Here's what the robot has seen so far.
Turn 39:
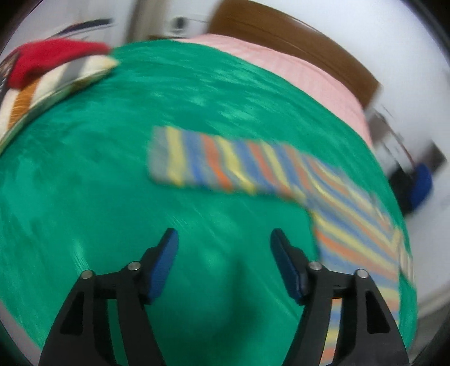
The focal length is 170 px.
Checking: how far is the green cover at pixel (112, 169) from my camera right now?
16.5 centimetres
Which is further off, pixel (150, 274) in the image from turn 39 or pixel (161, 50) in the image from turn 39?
Pixel (161, 50) in the image from turn 39
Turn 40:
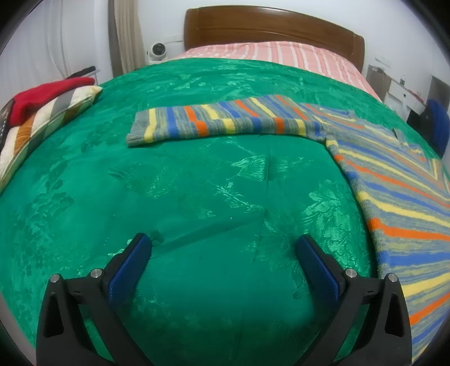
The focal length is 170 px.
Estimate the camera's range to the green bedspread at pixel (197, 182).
13.2 centimetres
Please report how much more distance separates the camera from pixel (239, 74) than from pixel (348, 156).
26.5 centimetres
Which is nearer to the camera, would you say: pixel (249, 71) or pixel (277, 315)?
Pixel (277, 315)
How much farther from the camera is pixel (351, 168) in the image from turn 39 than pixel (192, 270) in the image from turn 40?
34.4 centimetres
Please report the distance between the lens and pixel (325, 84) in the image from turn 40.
52.1 centimetres
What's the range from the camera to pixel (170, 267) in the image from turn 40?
8.7 centimetres
